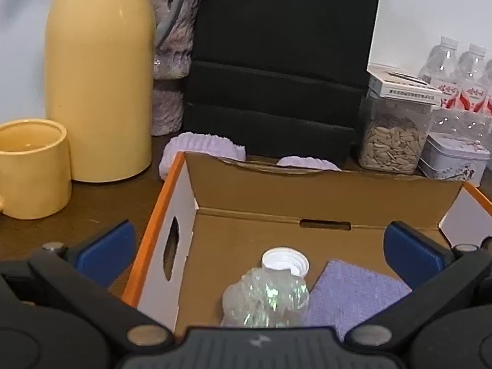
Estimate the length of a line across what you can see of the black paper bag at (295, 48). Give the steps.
Actual size ≈ 25.0 cm
Opposite edges: (194, 35), (368, 59)
Size in the image = √((368 − 194)² + (59 − 35)²) = 176 px
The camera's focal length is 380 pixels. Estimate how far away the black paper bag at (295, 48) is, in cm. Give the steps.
Distance from the camera = focal length × actual size ÷ size in the image = 380 × 25.0 ÷ 176 = 54.0 cm
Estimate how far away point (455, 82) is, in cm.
59.7
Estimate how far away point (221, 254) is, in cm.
33.8
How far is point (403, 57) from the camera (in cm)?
62.7
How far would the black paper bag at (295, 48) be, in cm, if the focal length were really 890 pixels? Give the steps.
Distance from the camera = focal length × actual size ÷ size in the image = 890 × 25.0 ÷ 176 = 126.4 cm
